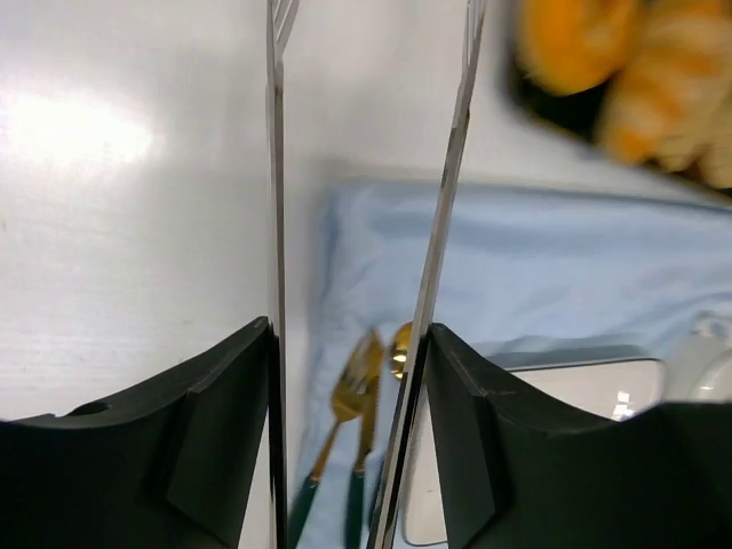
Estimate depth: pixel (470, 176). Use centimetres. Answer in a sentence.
From the viewpoint of this photo, pixel (470, 176) is 29.4 centimetres away.
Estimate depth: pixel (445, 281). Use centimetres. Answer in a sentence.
From the viewpoint of this photo, pixel (445, 281) is 31.1 centimetres away.
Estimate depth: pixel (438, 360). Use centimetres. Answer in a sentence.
From the viewpoint of this photo, pixel (438, 360) is 12.0 centimetres away.
